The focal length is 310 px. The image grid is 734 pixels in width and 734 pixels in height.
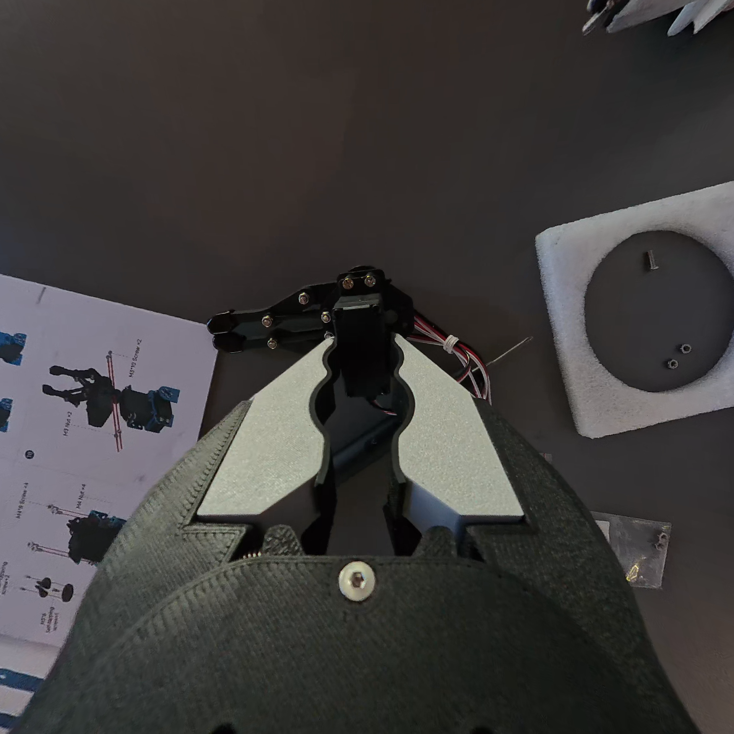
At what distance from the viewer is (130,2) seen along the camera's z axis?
175mm

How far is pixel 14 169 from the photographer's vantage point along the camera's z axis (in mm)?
178

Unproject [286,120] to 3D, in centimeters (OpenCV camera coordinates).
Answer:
(-4.6, -14.1, 17.6)

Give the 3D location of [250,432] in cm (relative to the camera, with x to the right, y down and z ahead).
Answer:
(-3.1, 1.8, 8.3)

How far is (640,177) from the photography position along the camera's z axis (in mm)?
175

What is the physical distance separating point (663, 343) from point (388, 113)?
0.21m

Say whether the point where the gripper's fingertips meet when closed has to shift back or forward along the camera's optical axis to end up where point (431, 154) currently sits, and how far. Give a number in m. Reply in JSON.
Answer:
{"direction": "forward", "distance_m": 0.024}

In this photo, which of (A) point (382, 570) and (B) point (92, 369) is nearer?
(A) point (382, 570)

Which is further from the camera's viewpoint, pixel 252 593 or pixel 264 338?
pixel 264 338

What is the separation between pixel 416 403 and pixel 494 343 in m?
0.11

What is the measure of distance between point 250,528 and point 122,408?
169 mm

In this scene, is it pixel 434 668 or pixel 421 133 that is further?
pixel 421 133

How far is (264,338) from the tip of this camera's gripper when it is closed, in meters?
0.06

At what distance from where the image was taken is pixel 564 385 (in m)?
0.18

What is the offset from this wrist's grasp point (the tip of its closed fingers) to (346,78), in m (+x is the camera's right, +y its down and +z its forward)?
(-0.011, -0.150, 0.023)

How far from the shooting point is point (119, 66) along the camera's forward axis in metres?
0.18

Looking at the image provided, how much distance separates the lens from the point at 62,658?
0.150 feet

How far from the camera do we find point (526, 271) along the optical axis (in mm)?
178

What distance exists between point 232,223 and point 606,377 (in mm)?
228

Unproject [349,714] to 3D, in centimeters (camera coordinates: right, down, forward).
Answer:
(-0.2, 4.3, 3.8)

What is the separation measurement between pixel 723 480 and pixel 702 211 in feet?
0.50

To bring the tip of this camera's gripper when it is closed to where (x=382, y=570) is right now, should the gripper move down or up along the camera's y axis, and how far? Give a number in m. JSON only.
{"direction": "down", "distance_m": 0.048}

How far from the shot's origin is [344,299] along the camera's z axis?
0.14m

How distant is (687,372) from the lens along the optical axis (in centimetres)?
17.8

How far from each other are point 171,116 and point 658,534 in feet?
1.22
